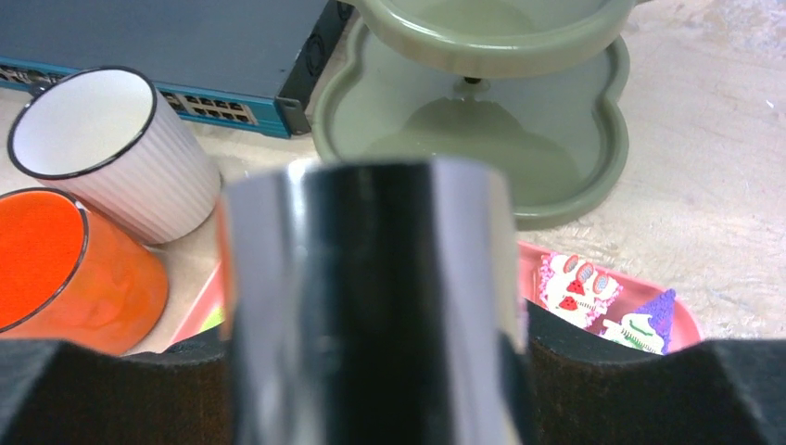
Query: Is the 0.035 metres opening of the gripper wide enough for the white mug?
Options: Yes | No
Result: No
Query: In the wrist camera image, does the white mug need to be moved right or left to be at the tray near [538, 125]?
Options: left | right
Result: right
